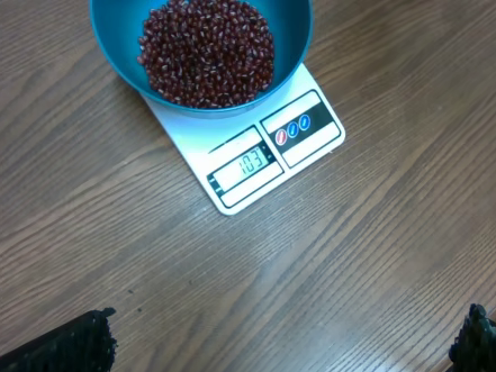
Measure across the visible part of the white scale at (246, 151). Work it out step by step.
True size ~ 15.2 cm
Edge pixels: (186, 160), (311, 77)
Size in the image = sqrt((311 - 186)**2 + (160 - 77)**2) = 150 px
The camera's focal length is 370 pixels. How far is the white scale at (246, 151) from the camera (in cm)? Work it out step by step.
Distance = focal length * true size / size in the image = 370 * 15.2 / 150 = 37.5 cm
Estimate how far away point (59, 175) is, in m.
0.342
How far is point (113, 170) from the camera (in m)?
0.351
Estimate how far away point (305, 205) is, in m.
0.379
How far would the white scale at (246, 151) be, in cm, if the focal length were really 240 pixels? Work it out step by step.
Distance = focal length * true size / size in the image = 240 * 15.2 / 150 = 24.3 cm
